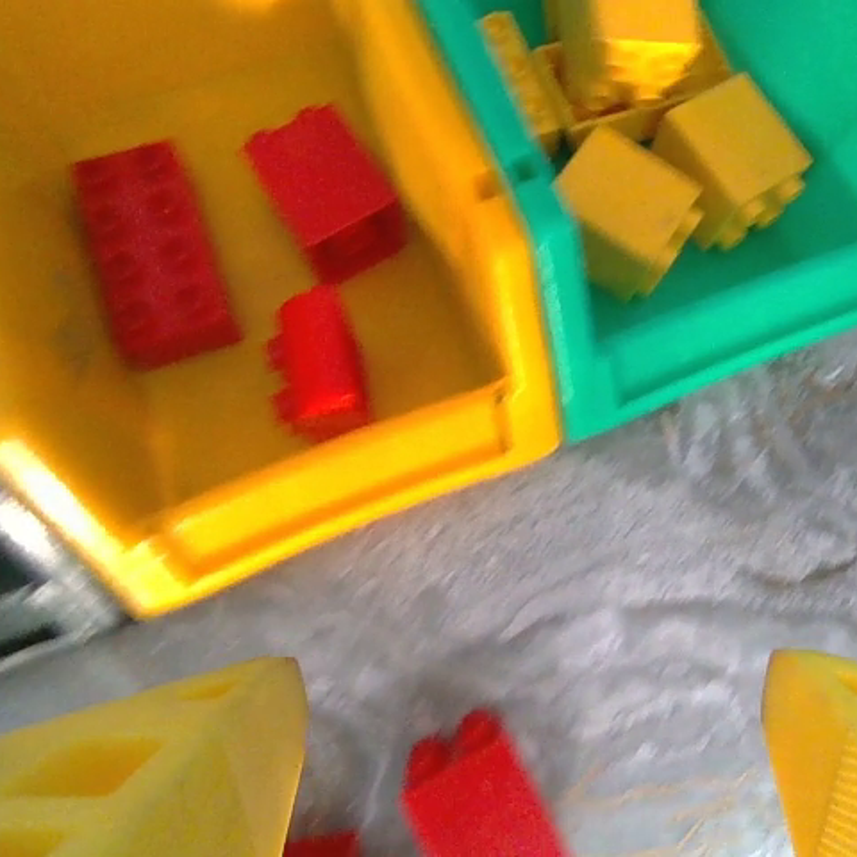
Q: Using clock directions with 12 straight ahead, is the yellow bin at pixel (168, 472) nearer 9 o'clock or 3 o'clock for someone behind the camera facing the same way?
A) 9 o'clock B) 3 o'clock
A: A)
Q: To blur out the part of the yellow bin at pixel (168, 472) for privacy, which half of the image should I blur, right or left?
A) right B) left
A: B)
